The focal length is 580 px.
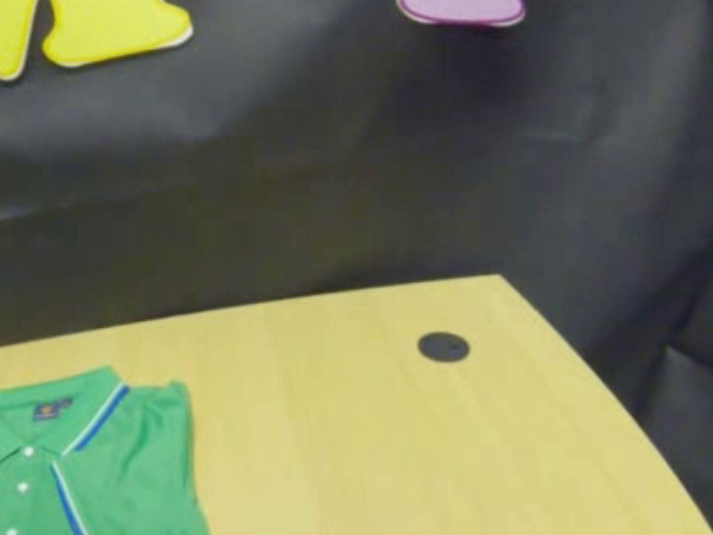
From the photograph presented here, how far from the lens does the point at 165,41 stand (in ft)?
1.673

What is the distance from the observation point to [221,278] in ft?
2.116

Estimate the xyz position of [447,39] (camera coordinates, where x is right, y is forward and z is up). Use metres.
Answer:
(0.117, 0.562, 0.281)

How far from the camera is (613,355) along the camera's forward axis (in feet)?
2.664

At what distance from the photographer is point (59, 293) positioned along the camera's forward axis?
595mm

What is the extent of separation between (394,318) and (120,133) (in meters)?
0.367

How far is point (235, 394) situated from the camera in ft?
1.683

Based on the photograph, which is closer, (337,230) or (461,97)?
(461,97)

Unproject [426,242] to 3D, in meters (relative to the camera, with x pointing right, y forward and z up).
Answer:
(0.085, 0.683, 0.036)

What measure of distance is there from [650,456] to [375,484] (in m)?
0.254

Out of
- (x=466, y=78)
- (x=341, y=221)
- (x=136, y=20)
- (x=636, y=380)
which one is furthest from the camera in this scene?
(x=636, y=380)

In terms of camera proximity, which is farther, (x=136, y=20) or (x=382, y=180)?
(x=382, y=180)

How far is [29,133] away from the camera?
507 mm

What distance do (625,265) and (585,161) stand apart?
0.610 feet

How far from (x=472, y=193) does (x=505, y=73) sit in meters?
0.170

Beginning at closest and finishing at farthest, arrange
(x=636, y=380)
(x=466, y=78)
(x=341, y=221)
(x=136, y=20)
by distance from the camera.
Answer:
(x=136, y=20) → (x=466, y=78) → (x=341, y=221) → (x=636, y=380)

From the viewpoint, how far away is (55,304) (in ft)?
1.968

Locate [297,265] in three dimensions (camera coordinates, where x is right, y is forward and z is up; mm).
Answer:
(-68, 663, 2)

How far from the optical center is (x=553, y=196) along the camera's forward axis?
0.672 m

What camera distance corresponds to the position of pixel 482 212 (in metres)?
0.673

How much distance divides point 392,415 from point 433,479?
8.7cm

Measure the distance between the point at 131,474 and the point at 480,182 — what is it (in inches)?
20.20

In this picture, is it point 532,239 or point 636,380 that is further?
point 636,380
